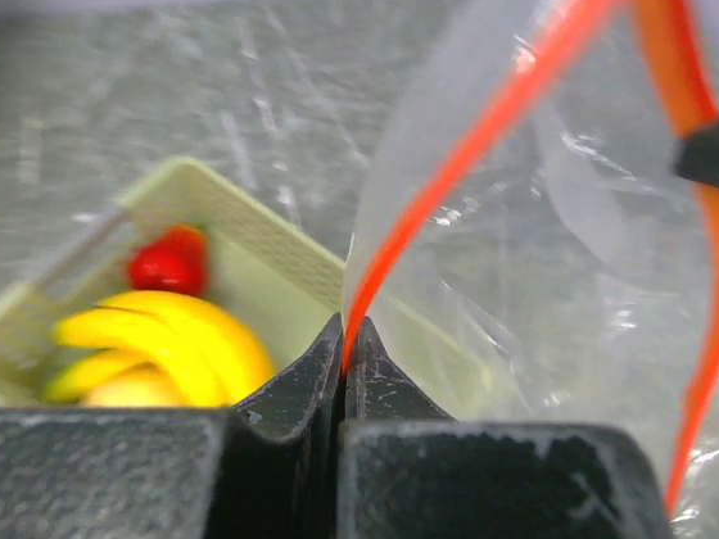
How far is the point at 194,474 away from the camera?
3.4 centimetres

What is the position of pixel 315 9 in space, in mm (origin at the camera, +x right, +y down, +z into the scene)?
(-53, -311, 596)

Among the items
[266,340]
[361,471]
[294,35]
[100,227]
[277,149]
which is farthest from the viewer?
[294,35]

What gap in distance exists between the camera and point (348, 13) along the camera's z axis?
60.1 centimetres

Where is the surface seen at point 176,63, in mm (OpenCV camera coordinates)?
(-195, -220, 538)

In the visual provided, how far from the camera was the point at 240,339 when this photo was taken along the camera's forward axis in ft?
1.083

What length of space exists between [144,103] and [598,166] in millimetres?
483

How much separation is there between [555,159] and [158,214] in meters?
0.402

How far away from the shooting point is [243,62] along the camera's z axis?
0.549 meters

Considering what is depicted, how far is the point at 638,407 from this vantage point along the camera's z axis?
0.425m

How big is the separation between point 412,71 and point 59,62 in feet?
1.227

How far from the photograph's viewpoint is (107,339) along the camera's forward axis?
0.327 meters

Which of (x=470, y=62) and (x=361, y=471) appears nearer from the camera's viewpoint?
(x=361, y=471)

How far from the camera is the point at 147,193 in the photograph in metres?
0.377

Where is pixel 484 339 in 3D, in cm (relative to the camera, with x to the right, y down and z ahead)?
(11.0, 6.1, 43.7)

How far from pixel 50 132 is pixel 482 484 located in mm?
563

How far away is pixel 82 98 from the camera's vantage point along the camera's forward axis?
0.505 meters

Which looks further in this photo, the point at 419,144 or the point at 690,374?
the point at 419,144

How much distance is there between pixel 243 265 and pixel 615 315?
1.132ft

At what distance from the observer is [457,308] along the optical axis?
44.8 cm

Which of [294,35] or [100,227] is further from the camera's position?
[294,35]

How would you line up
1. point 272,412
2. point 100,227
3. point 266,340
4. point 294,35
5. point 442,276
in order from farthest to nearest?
point 294,35, point 442,276, point 266,340, point 100,227, point 272,412

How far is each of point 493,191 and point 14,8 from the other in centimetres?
54.3
